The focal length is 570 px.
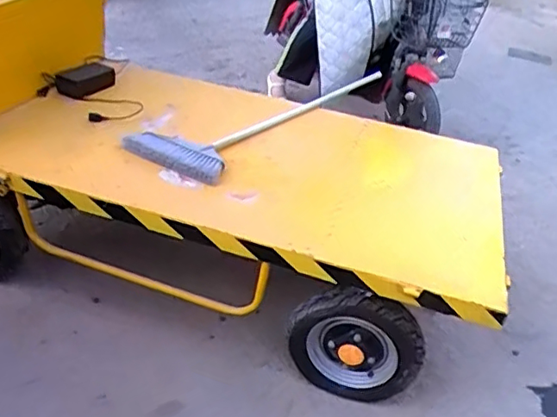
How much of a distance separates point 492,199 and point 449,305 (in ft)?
1.489

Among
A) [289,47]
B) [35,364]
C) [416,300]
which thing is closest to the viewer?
[416,300]

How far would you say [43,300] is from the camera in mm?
1418

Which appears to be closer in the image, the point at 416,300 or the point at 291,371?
the point at 416,300

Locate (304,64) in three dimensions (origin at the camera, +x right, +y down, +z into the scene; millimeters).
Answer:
(121, -666, 2610)

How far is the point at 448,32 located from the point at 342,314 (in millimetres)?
1284

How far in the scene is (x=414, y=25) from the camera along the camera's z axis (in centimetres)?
225.1

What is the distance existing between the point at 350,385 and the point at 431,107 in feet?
4.257

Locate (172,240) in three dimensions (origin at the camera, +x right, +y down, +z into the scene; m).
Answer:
(-0.243, 0.074, 1.302)

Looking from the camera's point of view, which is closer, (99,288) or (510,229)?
(99,288)

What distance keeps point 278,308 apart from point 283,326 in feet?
0.164

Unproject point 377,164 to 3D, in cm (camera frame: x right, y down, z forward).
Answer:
(27.7, -12.2, 158.8)

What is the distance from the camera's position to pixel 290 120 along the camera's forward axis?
65.91 inches

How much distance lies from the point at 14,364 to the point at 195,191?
1.860ft

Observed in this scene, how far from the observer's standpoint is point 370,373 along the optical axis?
133.5 centimetres

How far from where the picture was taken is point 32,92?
155.9 centimetres

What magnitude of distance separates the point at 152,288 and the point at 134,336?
127 millimetres

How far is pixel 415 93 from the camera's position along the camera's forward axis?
2315 mm

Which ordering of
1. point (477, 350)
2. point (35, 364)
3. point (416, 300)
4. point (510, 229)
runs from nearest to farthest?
1. point (416, 300)
2. point (35, 364)
3. point (477, 350)
4. point (510, 229)

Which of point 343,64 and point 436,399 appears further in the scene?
point 343,64

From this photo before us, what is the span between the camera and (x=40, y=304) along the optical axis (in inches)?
55.66

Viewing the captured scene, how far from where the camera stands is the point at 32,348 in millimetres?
1322

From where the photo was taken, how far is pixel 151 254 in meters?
1.339
